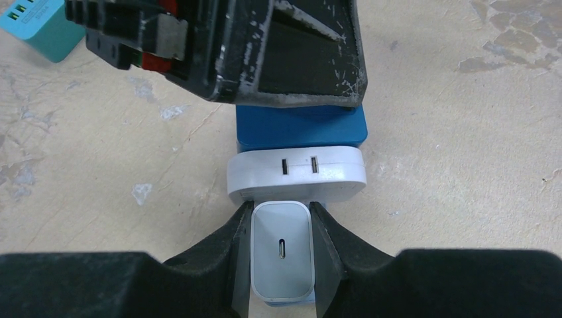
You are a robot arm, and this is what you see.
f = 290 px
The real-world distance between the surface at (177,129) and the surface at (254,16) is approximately 7.5 inches.
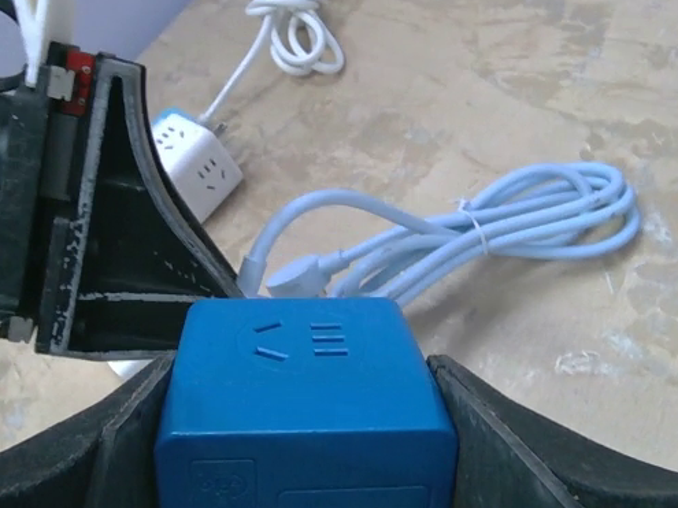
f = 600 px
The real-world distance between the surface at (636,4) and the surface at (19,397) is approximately 20.5 inches.
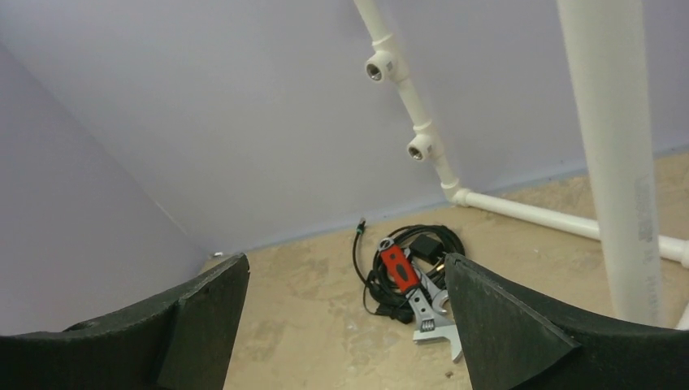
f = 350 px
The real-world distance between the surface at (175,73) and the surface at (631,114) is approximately 28.4 inches.
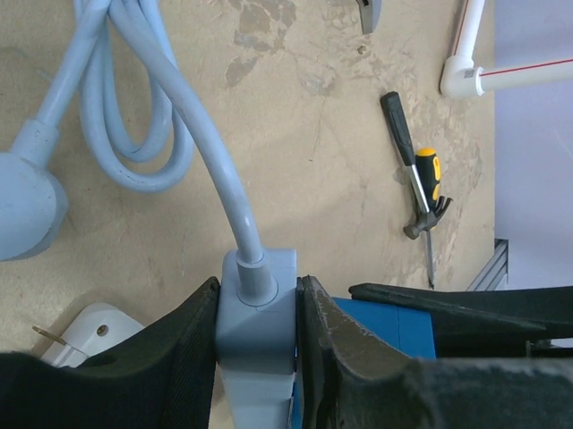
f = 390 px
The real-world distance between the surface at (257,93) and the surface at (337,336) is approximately 8.6 inches.
